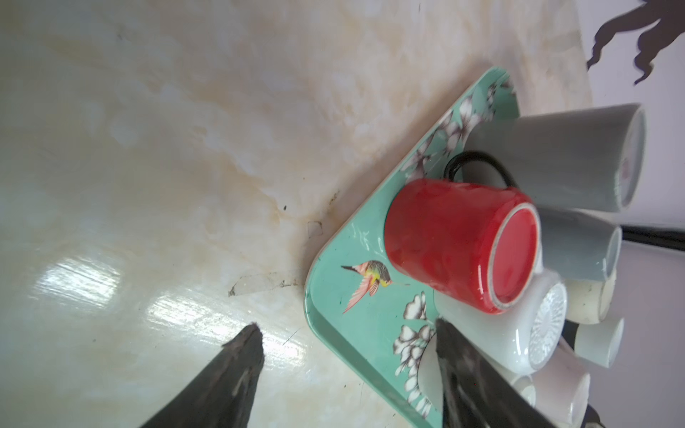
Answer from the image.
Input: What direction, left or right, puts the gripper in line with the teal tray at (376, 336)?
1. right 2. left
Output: 1.
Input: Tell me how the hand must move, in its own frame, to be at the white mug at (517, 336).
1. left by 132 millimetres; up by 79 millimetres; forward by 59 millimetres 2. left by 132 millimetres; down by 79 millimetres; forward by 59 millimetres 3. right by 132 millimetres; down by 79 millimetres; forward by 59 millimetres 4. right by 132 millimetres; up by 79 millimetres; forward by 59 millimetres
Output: 3.
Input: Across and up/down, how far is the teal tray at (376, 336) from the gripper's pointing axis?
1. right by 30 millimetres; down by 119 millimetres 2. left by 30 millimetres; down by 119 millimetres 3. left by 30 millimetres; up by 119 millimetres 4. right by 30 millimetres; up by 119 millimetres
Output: 1.
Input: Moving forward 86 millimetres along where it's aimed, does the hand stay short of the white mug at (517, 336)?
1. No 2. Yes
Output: 1.
